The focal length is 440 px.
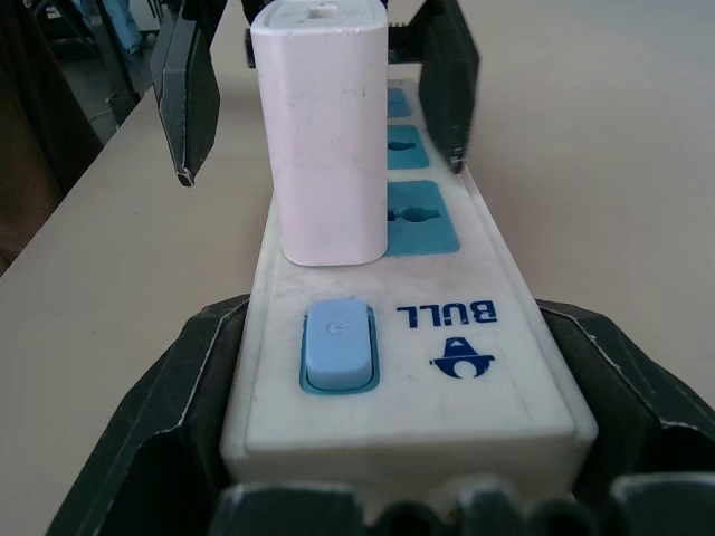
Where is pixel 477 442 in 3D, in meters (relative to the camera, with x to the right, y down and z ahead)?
(0.019, 0.026, 0.065)

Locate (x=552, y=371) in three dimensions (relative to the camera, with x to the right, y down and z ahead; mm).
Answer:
(33, 17, 71)

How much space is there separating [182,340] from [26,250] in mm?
157

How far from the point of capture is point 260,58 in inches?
3.04

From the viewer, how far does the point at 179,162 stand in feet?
0.392

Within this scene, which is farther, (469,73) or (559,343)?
(469,73)

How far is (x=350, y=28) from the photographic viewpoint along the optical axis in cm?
7.4

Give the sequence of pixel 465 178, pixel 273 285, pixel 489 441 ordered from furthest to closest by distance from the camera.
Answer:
pixel 465 178, pixel 273 285, pixel 489 441

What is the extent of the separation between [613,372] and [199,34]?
0.452 ft

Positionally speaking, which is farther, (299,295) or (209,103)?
(209,103)

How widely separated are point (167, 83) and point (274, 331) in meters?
0.084

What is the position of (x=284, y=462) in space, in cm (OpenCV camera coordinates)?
(-1.0, 2.8, 6.4)

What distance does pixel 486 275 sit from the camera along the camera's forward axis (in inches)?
3.60

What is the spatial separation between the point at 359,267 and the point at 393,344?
0.022 m

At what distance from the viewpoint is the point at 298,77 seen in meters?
0.076

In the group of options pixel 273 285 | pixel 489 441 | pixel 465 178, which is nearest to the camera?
pixel 489 441

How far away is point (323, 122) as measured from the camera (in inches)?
3.13

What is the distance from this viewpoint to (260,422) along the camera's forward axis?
0.066 metres

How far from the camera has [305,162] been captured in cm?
8.3

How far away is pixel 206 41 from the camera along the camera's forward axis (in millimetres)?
137

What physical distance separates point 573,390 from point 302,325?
0.154 ft

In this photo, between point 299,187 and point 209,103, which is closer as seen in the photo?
point 299,187
